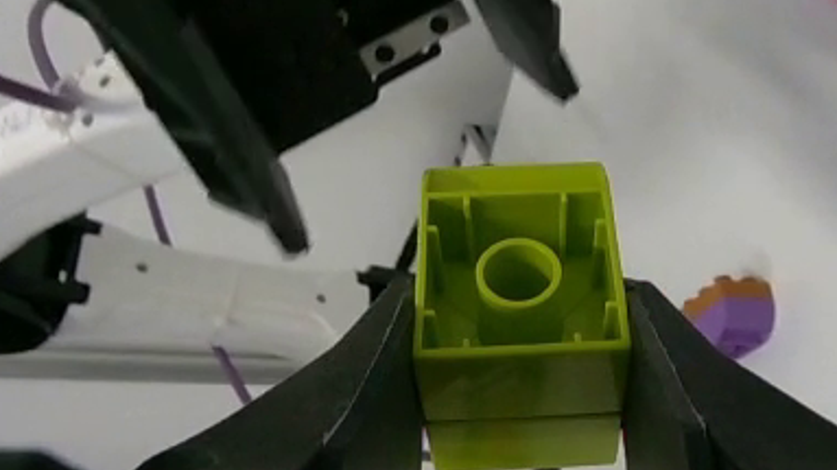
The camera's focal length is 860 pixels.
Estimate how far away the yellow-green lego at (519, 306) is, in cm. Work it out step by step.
Actual size ≈ 4.9 cm
Edges: (515, 166), (525, 465)
Size in the image = √((525 - 515)² + (465 - 166)²) = 299 px
Distance = focal length · actual size / size in the image = 860 · 4.9 / 299 = 14.1 cm
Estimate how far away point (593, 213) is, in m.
0.143
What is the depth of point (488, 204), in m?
0.142
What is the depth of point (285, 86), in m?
0.263
